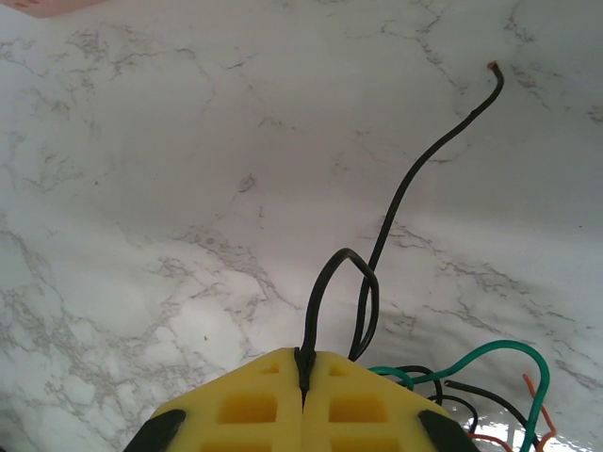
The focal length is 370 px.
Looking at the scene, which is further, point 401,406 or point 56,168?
point 56,168

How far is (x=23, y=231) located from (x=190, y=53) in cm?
22.6

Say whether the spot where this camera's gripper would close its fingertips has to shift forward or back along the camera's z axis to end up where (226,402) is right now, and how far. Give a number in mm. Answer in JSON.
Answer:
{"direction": "back", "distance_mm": 24}

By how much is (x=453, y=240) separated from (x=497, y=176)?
3.4 cm

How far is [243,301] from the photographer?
0.225 meters

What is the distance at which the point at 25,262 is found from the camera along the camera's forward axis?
1.063 feet

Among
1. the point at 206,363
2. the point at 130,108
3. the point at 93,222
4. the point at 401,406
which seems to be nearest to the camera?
the point at 401,406

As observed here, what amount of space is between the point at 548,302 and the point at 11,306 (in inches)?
16.26

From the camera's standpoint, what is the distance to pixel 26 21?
30.8cm

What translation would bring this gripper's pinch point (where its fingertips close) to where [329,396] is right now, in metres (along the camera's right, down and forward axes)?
(0.005, -0.004, -0.024)

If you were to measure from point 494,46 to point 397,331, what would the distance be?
0.454 feet

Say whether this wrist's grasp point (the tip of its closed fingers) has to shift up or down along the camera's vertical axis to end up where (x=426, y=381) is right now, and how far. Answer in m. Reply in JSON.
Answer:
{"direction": "down", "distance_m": 0.037}

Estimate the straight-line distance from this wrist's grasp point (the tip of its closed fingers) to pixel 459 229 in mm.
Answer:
112

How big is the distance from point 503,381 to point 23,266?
37.5cm

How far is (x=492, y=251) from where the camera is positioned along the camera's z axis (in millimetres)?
165

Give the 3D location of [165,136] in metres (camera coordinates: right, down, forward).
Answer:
(-0.091, -0.062, 0.246)

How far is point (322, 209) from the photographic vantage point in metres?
0.200

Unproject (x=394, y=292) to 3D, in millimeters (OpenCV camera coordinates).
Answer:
(46, 32, 185)

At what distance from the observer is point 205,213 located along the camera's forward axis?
9.23 inches

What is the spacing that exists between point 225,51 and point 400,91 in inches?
4.37

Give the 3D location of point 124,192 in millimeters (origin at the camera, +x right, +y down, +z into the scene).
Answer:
(-127, -26, 266)

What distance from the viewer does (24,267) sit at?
32.6cm

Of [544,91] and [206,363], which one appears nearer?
[544,91]

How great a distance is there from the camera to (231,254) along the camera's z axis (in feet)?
0.745

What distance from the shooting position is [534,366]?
16.0cm

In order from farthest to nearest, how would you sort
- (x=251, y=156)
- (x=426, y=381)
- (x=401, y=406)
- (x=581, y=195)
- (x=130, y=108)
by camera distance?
1. (x=130, y=108)
2. (x=251, y=156)
3. (x=426, y=381)
4. (x=581, y=195)
5. (x=401, y=406)
